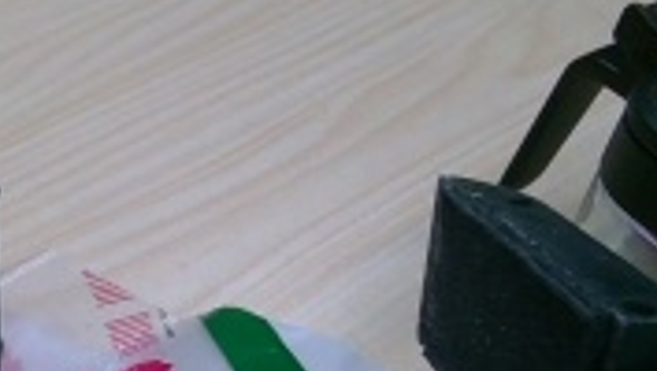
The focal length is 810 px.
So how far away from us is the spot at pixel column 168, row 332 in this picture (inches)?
6.8 inches.
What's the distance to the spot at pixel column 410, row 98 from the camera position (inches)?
12.4 inches.
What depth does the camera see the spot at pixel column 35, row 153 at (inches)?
10.5 inches.
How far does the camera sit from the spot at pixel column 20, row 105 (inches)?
11.2 inches.
